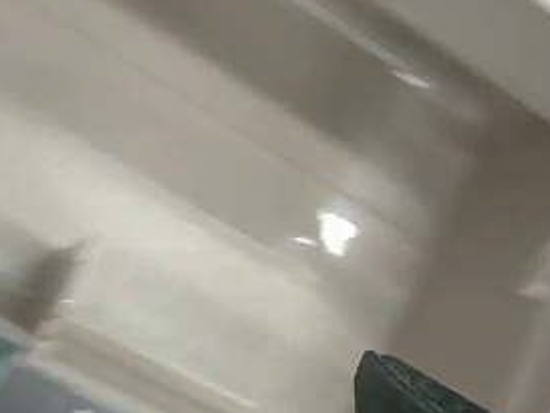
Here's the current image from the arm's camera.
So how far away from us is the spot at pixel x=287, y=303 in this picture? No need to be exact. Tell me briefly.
Roughly 14 inches.
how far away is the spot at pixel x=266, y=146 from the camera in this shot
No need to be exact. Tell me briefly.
14 inches.
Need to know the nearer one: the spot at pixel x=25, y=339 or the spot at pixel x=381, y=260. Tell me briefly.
The nearer one is the spot at pixel x=25, y=339.
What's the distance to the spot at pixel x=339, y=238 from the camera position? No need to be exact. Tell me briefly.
The camera is 15 inches from the spot at pixel x=339, y=238.
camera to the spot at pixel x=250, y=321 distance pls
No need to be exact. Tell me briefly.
14 inches, roughly.
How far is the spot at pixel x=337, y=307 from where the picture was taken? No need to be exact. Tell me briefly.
About 14 inches from the camera.
